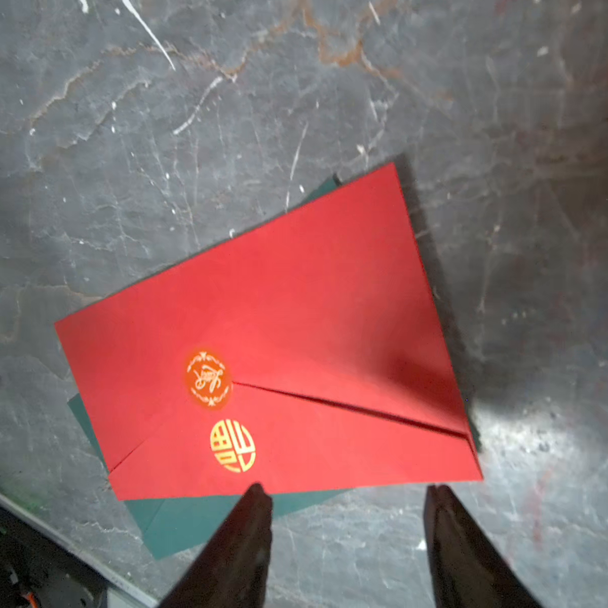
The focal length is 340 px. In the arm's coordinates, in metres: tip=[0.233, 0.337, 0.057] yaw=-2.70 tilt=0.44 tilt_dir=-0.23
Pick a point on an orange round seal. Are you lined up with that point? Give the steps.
Orange round seal: pixel (207, 374)
Where the gripper would land: (393, 420)
Error right in the image ≈ -0.092 m
Error up in the image ≈ 0.005 m
Image right, in the arm's axes = (cos(yaw), sin(yaw)) = (cos(-2.70), sin(-2.70)) = (-0.904, -0.427)
Image up, in the arm's axes = (-sin(yaw), cos(yaw)) = (0.427, -0.904)
Move = error right × image right + error up × image up = -0.092 × (-0.904, -0.427) + 0.005 × (0.427, -0.904) = (0.085, 0.035) m
Target = tip + move = (0.233, 0.337) + (0.085, 0.035) = (0.318, 0.372) m
Distance to move = √(0.085² + 0.035²) = 0.092 m
Lined up (within 0.02 m)? 0.092 ≥ 0.02, so no
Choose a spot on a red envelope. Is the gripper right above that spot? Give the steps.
Red envelope: pixel (265, 366)
Where the gripper would land: (393, 420)
Error right in the image ≈ -0.059 m
Error up in the image ≈ 0.013 m
Image right, in the arm's axes = (cos(yaw), sin(yaw)) = (cos(-2.70), sin(-2.70)) = (-0.904, -0.427)
Image up, in the arm's axes = (-sin(yaw), cos(yaw)) = (0.427, -0.904)
Move = error right × image right + error up × image up = -0.059 × (-0.904, -0.427) + 0.013 × (0.427, -0.904) = (0.059, 0.013) m
Target = tip + move = (0.233, 0.337) + (0.059, 0.013) = (0.292, 0.350) m
Distance to move = √(0.059² + 0.013²) = 0.060 m
Lined up (within 0.02 m)? 0.060 ≥ 0.02, so no
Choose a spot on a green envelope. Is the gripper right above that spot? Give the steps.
Green envelope: pixel (177, 522)
Where the gripper would land: (393, 420)
Error right in the image ≈ -0.128 m
Error up in the image ≈ -0.088 m
Image right, in the arm's axes = (cos(yaw), sin(yaw)) = (cos(-2.70), sin(-2.70)) = (-0.904, -0.427)
Image up, in the arm's axes = (-sin(yaw), cos(yaw)) = (0.427, -0.904)
Move = error right × image right + error up × image up = -0.128 × (-0.904, -0.427) + (-0.088) × (0.427, -0.904) = (0.078, 0.134) m
Target = tip + move = (0.233, 0.337) + (0.078, 0.134) = (0.311, 0.471) m
Distance to move = √(0.078² + 0.134²) = 0.155 m
Lined up (within 0.02 m)? 0.155 ≥ 0.02, so no
